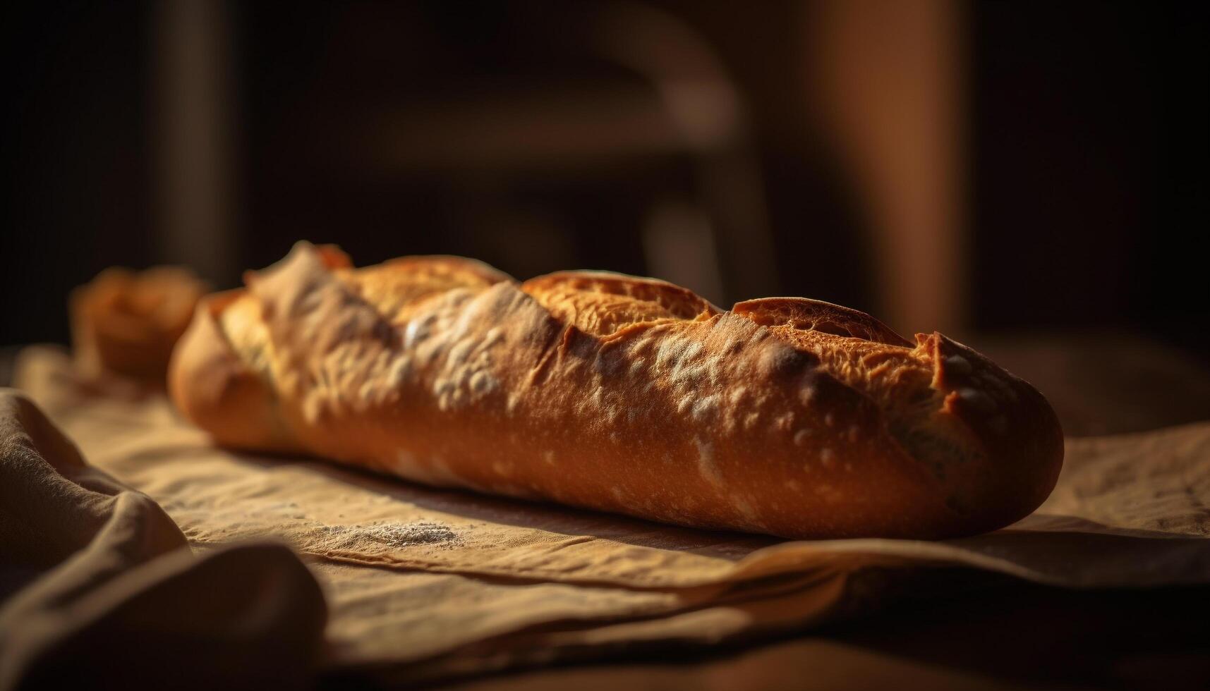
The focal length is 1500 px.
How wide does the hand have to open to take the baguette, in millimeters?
81 millimeters

